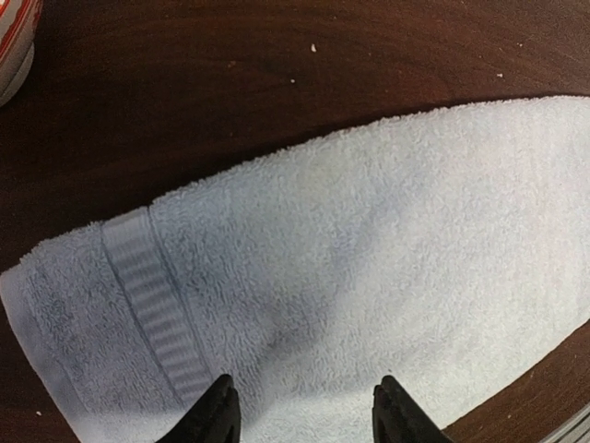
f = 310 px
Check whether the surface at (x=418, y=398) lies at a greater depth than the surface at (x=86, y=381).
Yes
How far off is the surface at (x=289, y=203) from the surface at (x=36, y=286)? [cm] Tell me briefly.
The distance is about 12.0 cm.
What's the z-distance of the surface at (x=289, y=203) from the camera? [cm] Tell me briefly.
I'd say 12.6 cm.
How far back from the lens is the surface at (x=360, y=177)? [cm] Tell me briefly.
I'd say 13.1 cm.
